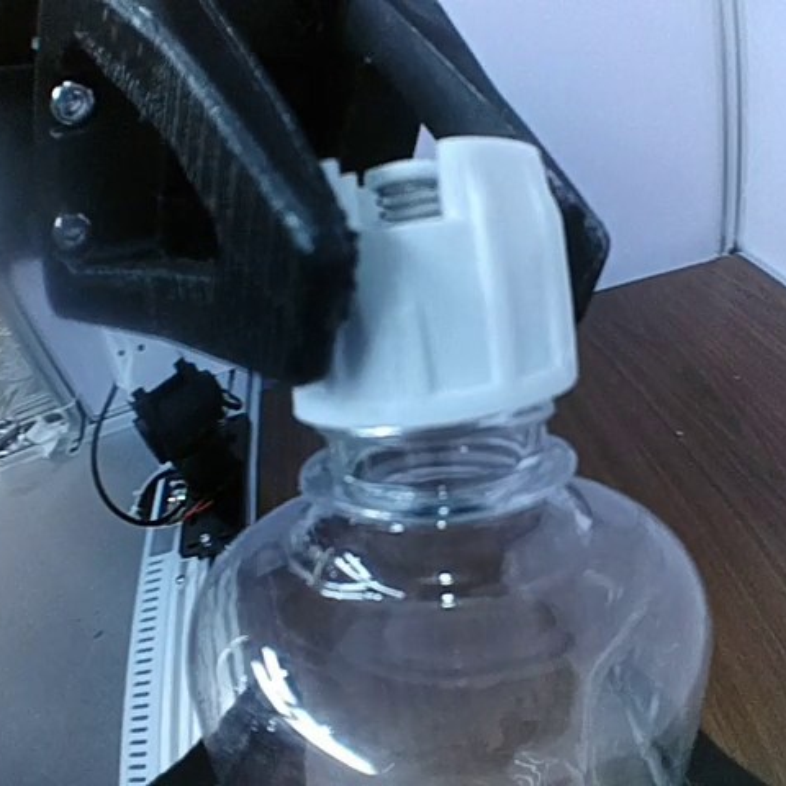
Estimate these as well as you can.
How far off is the bottle from the fingertips in each gripper direction? [centimetres] Positive means right and up and forward.
(0.1, 4.1, -1.9)

Distance of the white cap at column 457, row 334 from the gripper fingertips? [centimetres]
7.0

